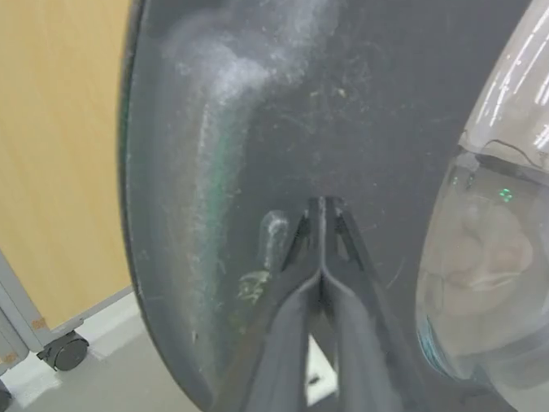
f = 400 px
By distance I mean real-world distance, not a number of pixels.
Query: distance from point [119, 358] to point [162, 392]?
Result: Best guess: 12.5 centimetres.
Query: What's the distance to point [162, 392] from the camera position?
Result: Somewhere near 70.0 centimetres.
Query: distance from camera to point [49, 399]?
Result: It's 73.2 centimetres away.
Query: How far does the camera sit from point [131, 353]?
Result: I'd estimate 78.0 centimetres.
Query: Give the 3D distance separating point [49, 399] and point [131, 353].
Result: Estimated: 14.0 centimetres.
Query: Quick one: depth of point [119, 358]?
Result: Maybe 77.6 centimetres.
